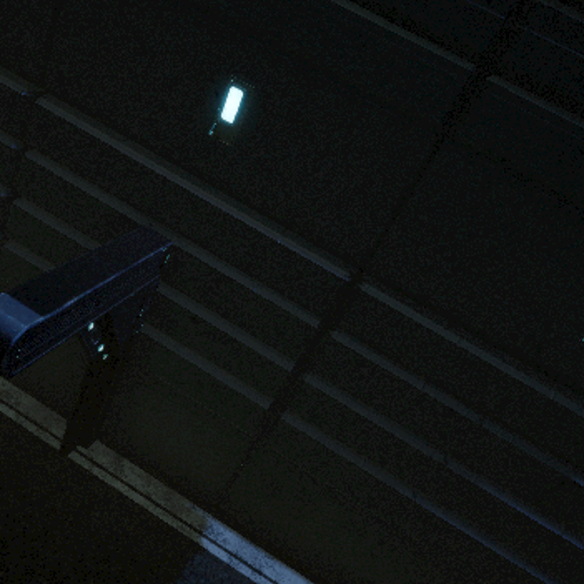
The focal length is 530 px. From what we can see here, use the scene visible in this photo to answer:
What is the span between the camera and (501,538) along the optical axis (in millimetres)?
8874

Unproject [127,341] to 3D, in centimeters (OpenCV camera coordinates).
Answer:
(-287, 86, 905)

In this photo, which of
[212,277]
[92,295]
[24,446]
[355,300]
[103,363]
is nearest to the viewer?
[92,295]

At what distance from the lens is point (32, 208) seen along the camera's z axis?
9.16 meters

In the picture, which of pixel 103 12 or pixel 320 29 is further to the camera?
pixel 103 12

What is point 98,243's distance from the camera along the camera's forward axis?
919 cm

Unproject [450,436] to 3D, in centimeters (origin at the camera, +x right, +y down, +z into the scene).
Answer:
(242, 224, 846)

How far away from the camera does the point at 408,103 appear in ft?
22.6

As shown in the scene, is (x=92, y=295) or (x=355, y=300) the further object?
(x=355, y=300)

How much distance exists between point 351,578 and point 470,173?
25.7 feet

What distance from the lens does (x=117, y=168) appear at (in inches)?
328

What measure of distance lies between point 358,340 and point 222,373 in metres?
2.51

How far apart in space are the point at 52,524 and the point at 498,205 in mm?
8759

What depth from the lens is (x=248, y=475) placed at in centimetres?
1017

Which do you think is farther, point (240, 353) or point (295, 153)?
point (240, 353)

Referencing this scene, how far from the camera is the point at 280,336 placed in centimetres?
864

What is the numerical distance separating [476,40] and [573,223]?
2.62 metres

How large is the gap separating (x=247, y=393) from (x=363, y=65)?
18.1 feet

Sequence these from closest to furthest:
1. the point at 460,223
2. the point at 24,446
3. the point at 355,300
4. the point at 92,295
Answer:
the point at 92,295 → the point at 460,223 → the point at 355,300 → the point at 24,446

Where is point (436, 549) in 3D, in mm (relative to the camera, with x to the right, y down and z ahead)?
(2434, 4385, 9318)

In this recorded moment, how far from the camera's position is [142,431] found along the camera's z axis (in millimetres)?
10552

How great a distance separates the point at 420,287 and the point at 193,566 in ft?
21.1

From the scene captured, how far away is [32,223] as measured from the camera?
9.19m
